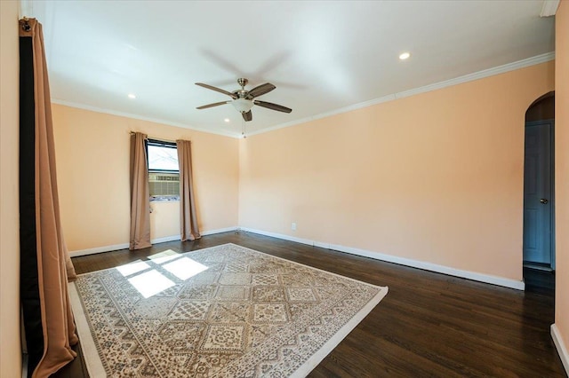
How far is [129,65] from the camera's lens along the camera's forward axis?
266 cm

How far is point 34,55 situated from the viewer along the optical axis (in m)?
1.43

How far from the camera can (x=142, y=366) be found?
1.52 m

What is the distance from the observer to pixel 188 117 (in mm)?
4680

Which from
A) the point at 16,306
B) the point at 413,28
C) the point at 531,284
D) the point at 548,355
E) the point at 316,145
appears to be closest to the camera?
the point at 16,306

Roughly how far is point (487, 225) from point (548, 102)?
86.8 inches

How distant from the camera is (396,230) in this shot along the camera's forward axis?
11.7ft

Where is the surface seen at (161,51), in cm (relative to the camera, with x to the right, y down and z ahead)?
(-132, -147, 241)

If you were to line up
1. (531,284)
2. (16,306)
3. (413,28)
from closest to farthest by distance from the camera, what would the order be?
(16,306) → (413,28) → (531,284)

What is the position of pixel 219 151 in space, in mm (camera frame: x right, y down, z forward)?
(-1711, -989, 5879)

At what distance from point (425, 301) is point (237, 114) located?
13.7ft

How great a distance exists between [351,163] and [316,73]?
177 cm

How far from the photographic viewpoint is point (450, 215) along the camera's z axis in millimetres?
3088

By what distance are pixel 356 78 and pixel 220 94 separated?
202 cm

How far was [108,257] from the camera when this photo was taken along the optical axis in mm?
3812

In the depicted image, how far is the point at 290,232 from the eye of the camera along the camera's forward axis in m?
5.09

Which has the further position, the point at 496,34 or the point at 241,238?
the point at 241,238

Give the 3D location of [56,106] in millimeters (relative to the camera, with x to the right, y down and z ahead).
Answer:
(-3745, -1365, 3688)

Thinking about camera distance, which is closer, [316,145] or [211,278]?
[211,278]

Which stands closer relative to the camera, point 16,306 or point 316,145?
point 16,306

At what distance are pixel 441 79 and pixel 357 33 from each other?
1.69 m

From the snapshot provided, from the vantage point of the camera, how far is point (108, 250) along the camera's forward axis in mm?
4184

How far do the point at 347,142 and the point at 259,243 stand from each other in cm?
272
